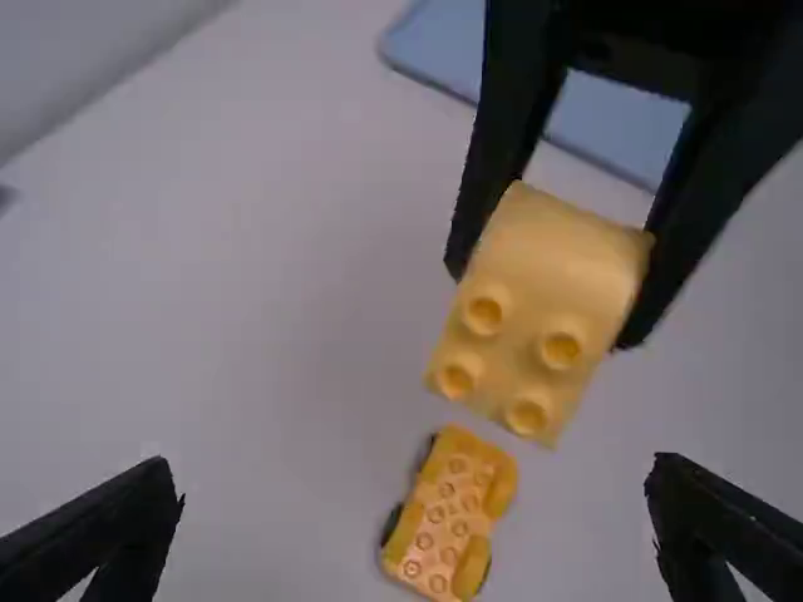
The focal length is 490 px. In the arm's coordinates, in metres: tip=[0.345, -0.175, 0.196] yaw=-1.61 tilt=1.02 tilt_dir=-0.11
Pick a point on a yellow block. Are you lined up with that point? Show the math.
Yellow block: pixel (546, 314)
Going straight down, the gripper lands at: (368, 569)
Error right in the picture: about 0.023 m
Error up in the picture: about 0.027 m
Picture right, in the arm's axes = (cos(yaw), sin(yaw)) = (cos(-1.61), sin(-1.61)) = (-0.039, -0.999)
Picture up, in the arm's axes = (-sin(yaw), cos(yaw)) = (0.999, -0.039)
Move = error right * picture right + error up * picture up = 0.023 * (-0.039, -0.999) + 0.027 * (0.999, -0.039) = (0.026, -0.024) m
Target = tip + move = (0.345, -0.175) + (0.026, -0.024) = (0.371, -0.199) m
Distance to move = sqrt(0.026^2 + (-0.024)^2) = 0.035 m
Lined up (within 0.02 m)? 0.035 >= 0.02, so no
